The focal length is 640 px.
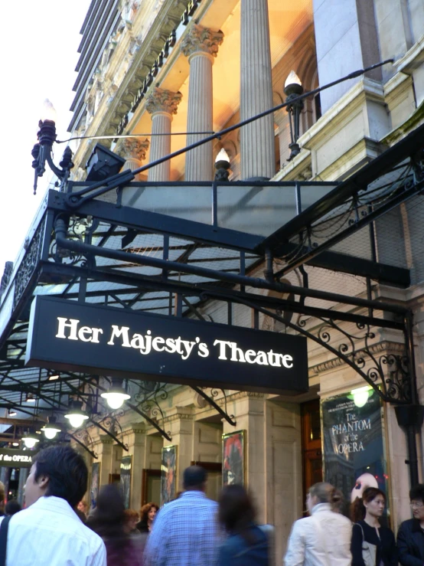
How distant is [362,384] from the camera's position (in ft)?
29.3

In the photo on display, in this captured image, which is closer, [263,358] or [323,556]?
[323,556]

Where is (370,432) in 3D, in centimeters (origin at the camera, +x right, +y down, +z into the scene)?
(210, 198, 849)

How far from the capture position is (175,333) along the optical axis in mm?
7035

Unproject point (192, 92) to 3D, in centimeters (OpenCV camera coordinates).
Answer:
(-52, -507, 1705)

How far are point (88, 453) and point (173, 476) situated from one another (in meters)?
9.63

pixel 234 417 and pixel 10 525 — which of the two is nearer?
pixel 10 525

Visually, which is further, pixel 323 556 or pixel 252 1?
pixel 252 1

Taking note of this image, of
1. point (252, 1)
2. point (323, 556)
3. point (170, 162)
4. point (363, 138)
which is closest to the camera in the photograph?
point (323, 556)

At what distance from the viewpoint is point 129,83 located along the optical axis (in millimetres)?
23578

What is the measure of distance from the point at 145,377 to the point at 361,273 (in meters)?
3.32

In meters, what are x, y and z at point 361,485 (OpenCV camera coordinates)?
(1.96, 2.64, 8.38)

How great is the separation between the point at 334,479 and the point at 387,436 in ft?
3.99

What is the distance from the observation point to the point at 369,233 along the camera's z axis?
9227 mm

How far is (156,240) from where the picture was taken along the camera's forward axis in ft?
29.5

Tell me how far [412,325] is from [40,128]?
5393mm

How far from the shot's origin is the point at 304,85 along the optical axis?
19.1m

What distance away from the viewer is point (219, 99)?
22.5 m

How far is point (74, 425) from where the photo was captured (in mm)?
17344

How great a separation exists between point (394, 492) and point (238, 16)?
14524 millimetres

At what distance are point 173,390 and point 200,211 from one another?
7.78 meters

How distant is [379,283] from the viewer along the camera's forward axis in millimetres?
8641

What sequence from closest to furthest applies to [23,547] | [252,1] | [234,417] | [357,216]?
[23,547], [357,216], [234,417], [252,1]
